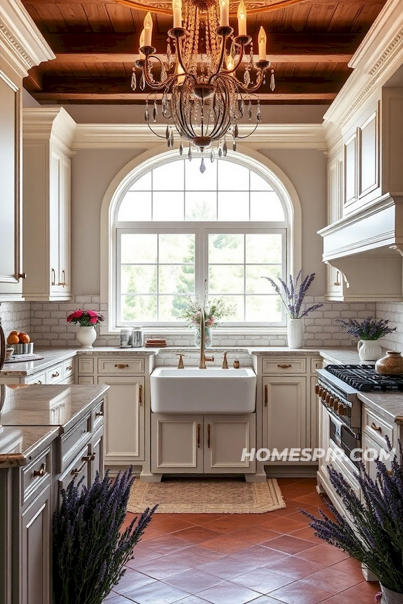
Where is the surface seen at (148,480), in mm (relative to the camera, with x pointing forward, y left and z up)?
(4793, 423, -1412)

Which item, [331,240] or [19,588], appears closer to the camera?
[19,588]

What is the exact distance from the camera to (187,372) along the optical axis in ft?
16.4

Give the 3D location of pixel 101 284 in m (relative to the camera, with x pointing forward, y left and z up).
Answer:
(5.37, 0.88, 0.16)

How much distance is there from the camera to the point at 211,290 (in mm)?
5551

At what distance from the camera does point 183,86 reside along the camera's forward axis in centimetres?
282

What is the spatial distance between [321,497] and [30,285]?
2.71 m

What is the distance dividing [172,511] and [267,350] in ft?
4.83

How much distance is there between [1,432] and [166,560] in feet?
5.52

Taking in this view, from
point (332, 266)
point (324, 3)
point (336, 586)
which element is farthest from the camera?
point (332, 266)

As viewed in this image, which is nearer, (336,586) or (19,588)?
(19,588)

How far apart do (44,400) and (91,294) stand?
2740 mm

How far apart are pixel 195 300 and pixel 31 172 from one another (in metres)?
1.80

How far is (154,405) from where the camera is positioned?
4.70 meters

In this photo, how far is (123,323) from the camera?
218 inches

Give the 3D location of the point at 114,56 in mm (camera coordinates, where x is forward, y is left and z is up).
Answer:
(4254, 611, 1725)

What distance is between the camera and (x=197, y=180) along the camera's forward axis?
5570 mm

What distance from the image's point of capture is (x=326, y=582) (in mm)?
3068

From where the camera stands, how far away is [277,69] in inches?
194

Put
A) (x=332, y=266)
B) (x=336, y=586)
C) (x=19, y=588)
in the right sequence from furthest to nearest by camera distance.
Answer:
(x=332, y=266) → (x=336, y=586) → (x=19, y=588)

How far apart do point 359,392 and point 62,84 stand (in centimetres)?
358

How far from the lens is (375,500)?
2.25 meters

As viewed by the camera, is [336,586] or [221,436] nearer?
[336,586]
